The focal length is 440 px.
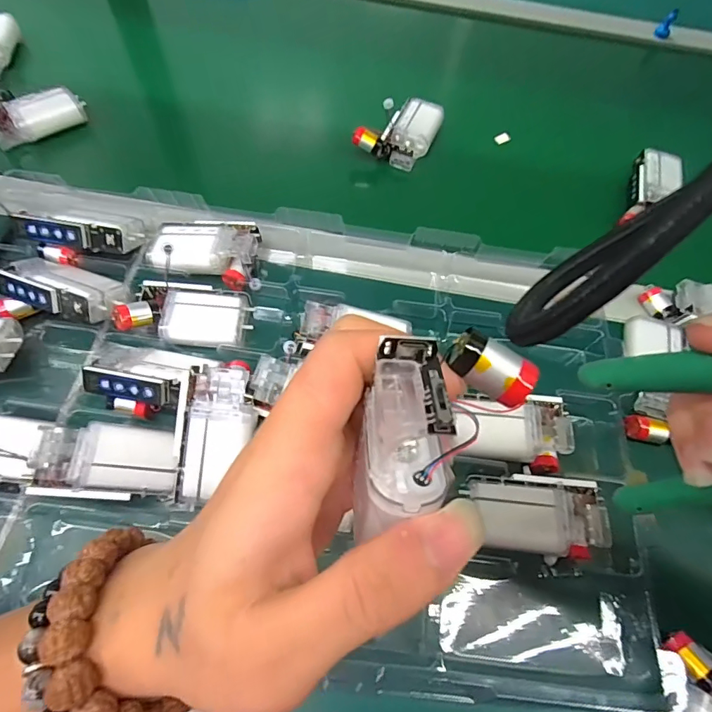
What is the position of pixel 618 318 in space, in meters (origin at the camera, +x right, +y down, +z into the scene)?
(0.216, -0.031, 0.365)

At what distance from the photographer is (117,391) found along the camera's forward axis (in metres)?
0.272

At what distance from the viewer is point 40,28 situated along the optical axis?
0.613m

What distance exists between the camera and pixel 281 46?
741 mm

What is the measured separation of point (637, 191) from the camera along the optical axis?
419 millimetres

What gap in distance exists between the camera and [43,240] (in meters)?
0.323

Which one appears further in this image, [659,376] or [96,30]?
[96,30]

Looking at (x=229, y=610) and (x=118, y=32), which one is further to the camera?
(x=118, y=32)

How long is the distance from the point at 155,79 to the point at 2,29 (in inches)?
12.16

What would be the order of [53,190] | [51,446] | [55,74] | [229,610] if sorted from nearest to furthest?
[229,610], [51,446], [53,190], [55,74]

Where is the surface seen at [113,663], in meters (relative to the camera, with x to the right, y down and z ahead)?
(-0.073, 0.092, 0.133)

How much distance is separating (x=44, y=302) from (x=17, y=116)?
21.8 centimetres

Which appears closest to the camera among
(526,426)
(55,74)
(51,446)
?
(51,446)

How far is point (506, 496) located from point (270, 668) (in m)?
0.202

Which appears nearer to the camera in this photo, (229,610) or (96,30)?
(229,610)

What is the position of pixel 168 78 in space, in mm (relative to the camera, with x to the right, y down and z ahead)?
(-311, -460, 736)

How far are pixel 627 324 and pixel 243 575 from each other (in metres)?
0.348

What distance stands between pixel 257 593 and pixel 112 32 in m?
0.846

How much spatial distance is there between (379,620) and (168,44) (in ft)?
2.876

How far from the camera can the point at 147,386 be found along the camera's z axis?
0.887 ft

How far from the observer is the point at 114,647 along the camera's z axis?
0.440 ft

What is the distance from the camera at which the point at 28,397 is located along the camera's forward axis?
317mm

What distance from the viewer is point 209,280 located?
0.339m
